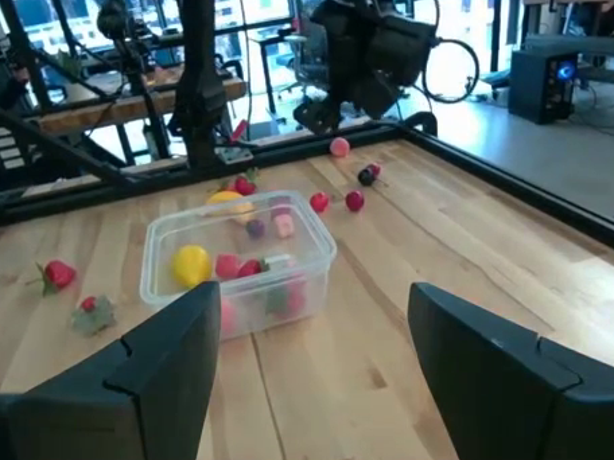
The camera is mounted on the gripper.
Operator: How far off is point (14, 417) from whoever took this picture (cm)? Answer in a sentence.
Robot: The camera is 3.3 centimetres from point (14, 417).
Operator: Tell me which of point (115, 233) and point (392, 257) sits nearer to the lens. Answer in a sentence.
Robot: Point (392, 257) is closest.
Operator: depth from camera for point (148, 271)
Report lengths in cm. Tell me briefly.
Robot: Roughly 38.2 centimetres from the viewpoint.
Operator: How far away does point (579, 121) sit from the point where this was shot (cm)? Tell me briefly.
Robot: 306.3 centimetres or so.
Operator: Could you estimate how far point (42, 281) is from the camera (cm)? Answer in a sentence.
Robot: I'd estimate 52.1 centimetres.
Operator: Compute the norm of the vector from point (14, 417) to point (148, 271). Report lengths in cm. Answer in a sentence.
Robot: My estimate is 36.9 centimetres.
